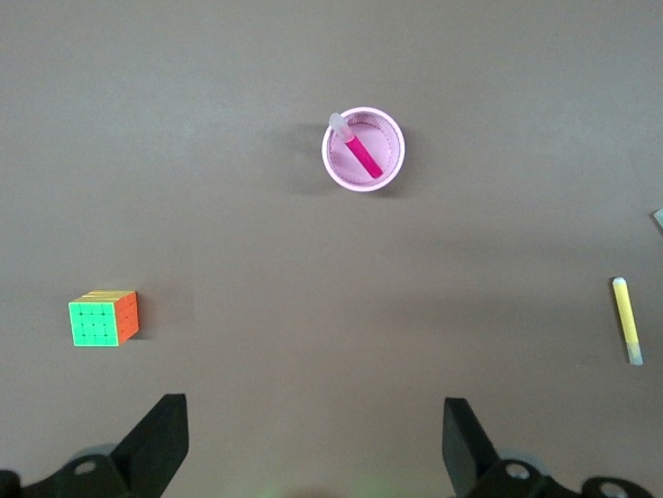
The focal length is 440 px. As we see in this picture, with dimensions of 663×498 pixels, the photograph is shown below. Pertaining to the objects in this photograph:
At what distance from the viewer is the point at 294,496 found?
661 mm

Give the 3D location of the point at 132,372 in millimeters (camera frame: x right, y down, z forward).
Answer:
(-289, 180, 632)

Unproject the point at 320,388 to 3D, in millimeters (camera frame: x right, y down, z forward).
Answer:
(-15, 202, 627)

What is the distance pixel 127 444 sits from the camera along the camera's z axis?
11.7 centimetres

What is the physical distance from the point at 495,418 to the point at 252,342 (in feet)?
1.222

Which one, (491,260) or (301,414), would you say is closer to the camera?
(491,260)

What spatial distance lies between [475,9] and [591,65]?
0.530 ft

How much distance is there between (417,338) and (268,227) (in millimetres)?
259

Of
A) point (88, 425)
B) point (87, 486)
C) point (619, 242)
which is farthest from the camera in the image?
point (88, 425)

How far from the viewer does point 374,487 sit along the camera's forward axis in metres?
0.653

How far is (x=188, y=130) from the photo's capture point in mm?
568

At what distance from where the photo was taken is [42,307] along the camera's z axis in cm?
61.8

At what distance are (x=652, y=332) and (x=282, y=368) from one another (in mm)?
527

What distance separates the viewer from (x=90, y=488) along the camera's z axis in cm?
9.7

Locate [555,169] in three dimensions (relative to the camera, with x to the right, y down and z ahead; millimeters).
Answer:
(293, -104, 562)

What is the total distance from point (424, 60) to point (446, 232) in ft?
0.720

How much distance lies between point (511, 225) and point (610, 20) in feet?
0.892

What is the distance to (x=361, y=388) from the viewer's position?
62.5 centimetres

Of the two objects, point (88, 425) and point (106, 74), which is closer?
point (106, 74)

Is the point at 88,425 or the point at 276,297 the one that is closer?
the point at 276,297

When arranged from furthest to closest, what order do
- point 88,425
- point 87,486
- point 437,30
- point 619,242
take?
1. point 88,425
2. point 619,242
3. point 437,30
4. point 87,486

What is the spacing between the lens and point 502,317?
60.0cm

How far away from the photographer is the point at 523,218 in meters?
0.575
